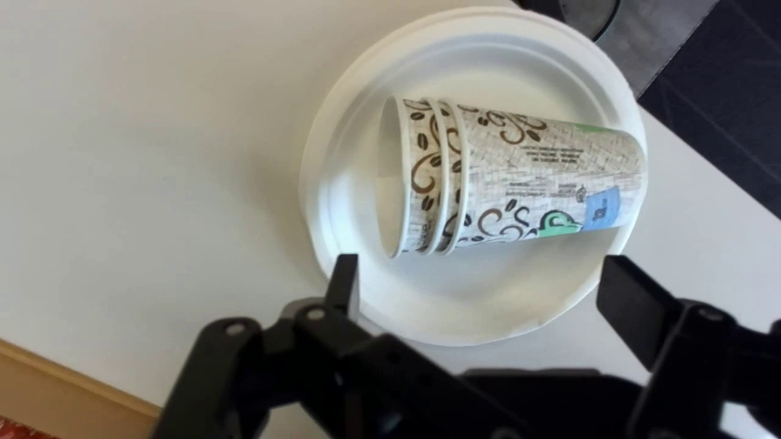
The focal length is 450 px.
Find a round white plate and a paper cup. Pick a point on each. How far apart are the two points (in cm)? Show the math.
Round white plate: pixel (497, 58), depth: about 26.9 cm
Paper cup: pixel (413, 163), depth: about 21.5 cm
Offset in the image plane: about 8.8 cm
Depth offset = 26.9 - 21.5 = 5.4 cm
Distance = sqrt(offset in the image plane^2 + depth offset^2) = sqrt(8.8^2 + 5.4^2) = 10.3 cm
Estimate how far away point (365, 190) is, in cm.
30.1
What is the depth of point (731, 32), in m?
1.065
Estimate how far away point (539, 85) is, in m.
0.278
